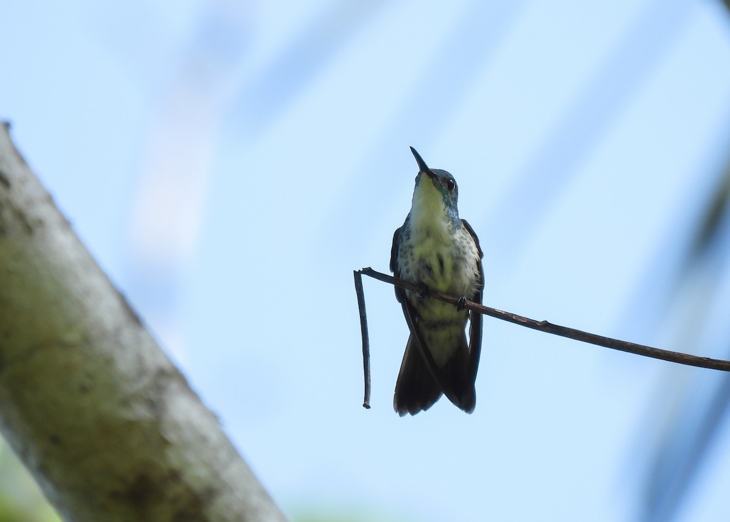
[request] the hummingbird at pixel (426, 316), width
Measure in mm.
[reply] 30 mm
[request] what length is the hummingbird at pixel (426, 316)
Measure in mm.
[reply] 90 mm
